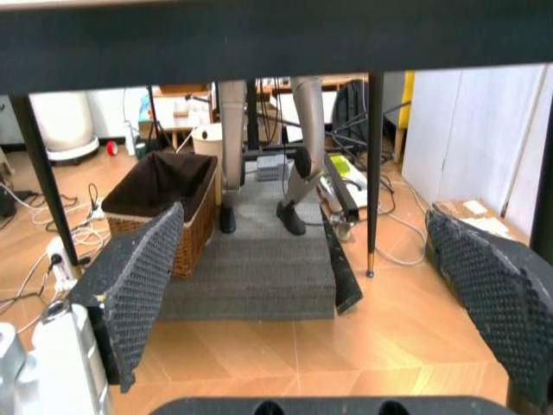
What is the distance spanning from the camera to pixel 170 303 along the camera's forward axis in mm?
1050

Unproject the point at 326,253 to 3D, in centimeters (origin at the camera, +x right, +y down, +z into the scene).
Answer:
(21.9, 14.3, 115.0)

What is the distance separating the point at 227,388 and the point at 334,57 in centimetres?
85.5

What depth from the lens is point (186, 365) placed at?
0.934 meters

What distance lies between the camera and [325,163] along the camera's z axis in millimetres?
1819

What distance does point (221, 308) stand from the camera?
3.444 ft

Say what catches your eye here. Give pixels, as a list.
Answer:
- wicker basket [168,195]

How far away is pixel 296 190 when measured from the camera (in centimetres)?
116.8

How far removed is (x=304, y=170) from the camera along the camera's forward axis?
1.070 meters

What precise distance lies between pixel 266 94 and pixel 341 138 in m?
0.645

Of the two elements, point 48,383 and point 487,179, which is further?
point 487,179

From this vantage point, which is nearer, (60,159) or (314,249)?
(314,249)

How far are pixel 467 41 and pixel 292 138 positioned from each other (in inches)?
85.23

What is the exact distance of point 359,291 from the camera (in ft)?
3.520

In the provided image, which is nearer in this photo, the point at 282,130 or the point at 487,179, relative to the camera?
the point at 487,179

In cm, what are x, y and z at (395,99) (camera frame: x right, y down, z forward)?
(87.5, -57.5, 198.4)

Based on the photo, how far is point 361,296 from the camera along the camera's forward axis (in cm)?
106.0

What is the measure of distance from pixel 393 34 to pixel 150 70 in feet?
0.569
